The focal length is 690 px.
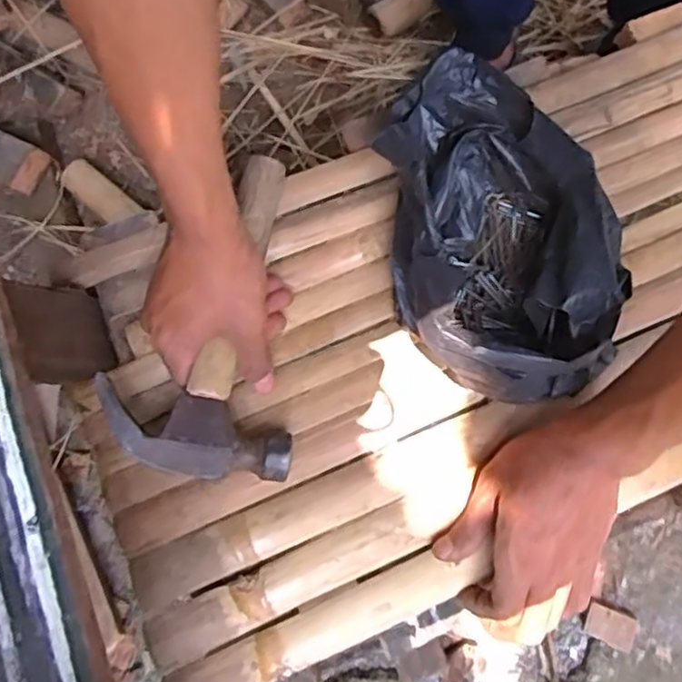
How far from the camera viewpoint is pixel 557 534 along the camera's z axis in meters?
0.419

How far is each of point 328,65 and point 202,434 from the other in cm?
71.5

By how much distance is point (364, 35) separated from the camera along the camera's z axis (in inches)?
38.51

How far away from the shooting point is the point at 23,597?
35.2cm

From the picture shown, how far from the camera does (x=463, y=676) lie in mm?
916

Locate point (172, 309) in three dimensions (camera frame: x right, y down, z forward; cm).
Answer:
(-10.1, -2.2, 43.0)

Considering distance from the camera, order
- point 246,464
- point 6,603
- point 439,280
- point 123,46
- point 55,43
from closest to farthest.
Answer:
1. point 123,46
2. point 6,603
3. point 439,280
4. point 246,464
5. point 55,43

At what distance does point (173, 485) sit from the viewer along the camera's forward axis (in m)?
0.483

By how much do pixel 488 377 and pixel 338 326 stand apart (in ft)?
0.404

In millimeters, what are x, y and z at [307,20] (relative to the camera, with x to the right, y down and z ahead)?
(-51, -485, 987)

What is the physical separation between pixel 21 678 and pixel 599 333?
33.7 centimetres

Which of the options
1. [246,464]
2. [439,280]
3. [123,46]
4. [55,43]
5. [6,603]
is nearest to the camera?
[123,46]

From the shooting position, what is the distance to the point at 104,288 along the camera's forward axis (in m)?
0.506

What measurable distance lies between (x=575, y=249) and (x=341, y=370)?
180 millimetres

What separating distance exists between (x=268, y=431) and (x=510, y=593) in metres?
0.182

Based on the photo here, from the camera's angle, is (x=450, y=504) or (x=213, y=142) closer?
(x=213, y=142)

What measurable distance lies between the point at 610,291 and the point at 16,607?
1.132 feet

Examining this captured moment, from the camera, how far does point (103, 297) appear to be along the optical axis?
1.656 feet

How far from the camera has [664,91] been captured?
0.491 meters

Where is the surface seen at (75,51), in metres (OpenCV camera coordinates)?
(-0.381, -0.420, 0.977)

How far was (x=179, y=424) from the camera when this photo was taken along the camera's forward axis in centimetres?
44.4

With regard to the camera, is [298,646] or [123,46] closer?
[123,46]

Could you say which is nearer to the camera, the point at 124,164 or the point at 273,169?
the point at 273,169
